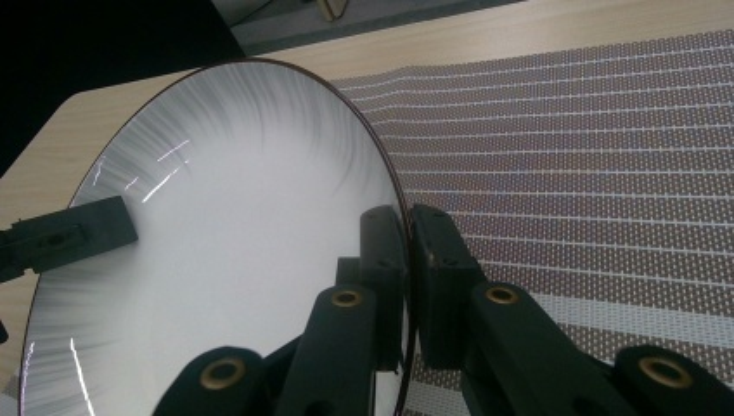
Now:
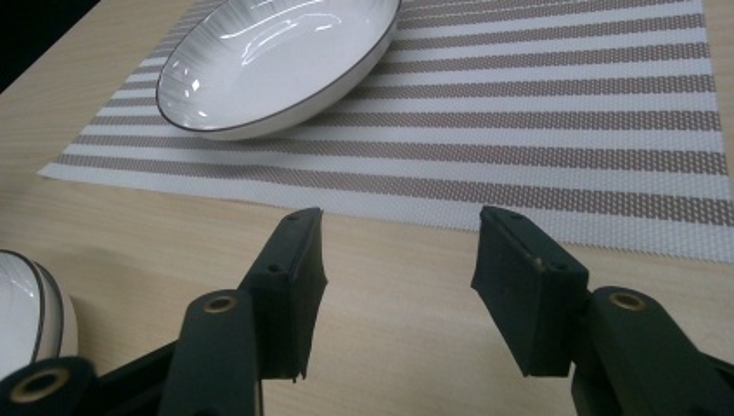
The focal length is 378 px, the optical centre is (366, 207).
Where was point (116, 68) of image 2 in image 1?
hidden
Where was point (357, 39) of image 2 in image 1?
hidden
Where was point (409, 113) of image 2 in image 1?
out of view
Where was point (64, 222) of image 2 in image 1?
out of view
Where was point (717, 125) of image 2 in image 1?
out of view
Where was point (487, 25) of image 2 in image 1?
[587, 302]
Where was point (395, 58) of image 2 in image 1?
hidden
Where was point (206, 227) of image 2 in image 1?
out of view
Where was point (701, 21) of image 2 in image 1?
out of view
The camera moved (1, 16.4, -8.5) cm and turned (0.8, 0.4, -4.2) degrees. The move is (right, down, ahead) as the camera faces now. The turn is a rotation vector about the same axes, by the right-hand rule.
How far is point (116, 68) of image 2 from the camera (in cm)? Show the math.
Match in image 1: hidden, so can't triangulate
Estimated depth ~ 39.8 cm
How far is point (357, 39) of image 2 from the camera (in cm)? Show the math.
Match in image 1: hidden, so can't triangulate
Estimated depth ~ 27.8 cm
